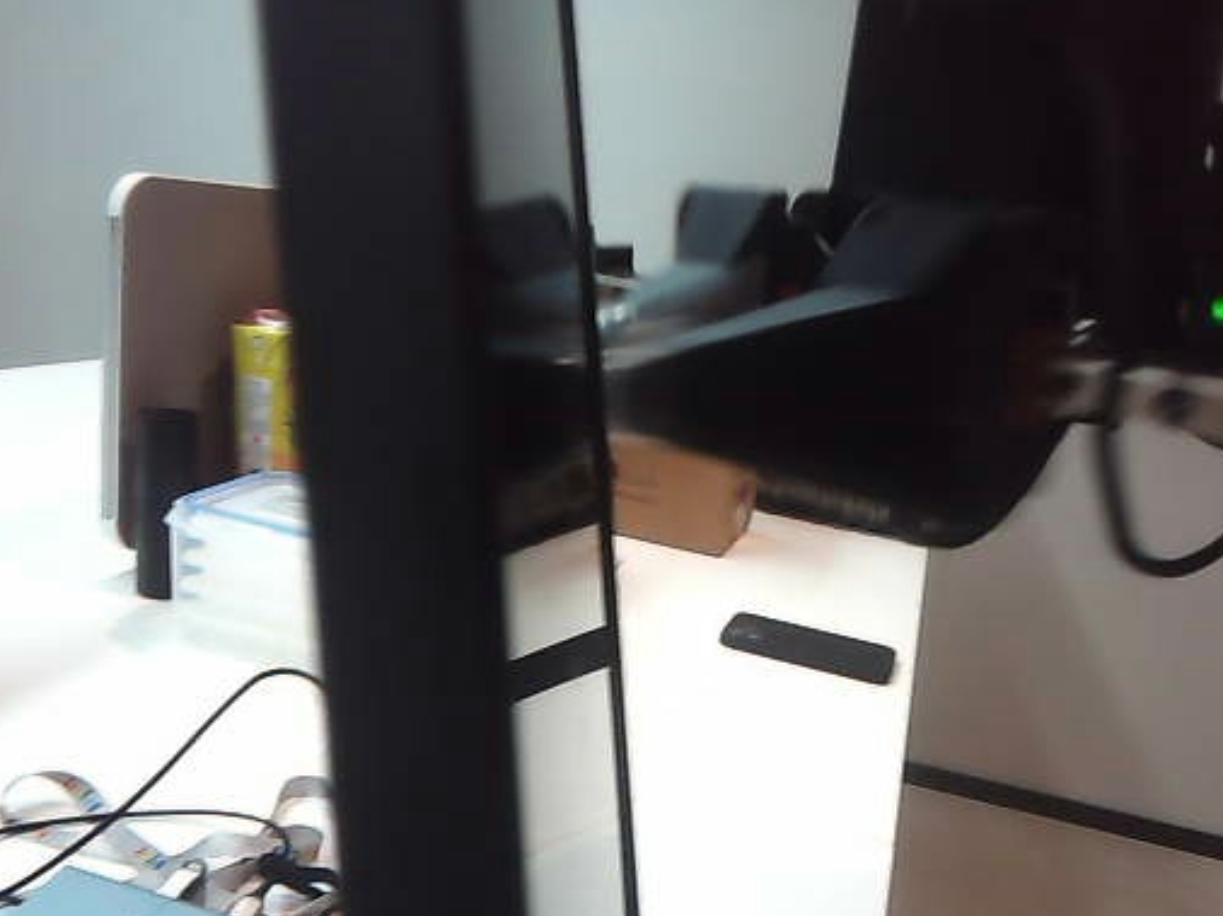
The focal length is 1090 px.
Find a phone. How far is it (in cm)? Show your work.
Pixel: (837, 656)
Endpoints: (725, 627), (894, 669)
Size in pixels = √((894 - 725)² + (669 - 627)²) = 174 px
Physical size ≈ 16.6 cm
Distance from the camera = focal length · physical size / size in pixels = 1090 · 16.6 / 174 = 104.0 cm
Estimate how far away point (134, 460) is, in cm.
94.0
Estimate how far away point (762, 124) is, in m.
2.006
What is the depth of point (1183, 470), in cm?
209.4
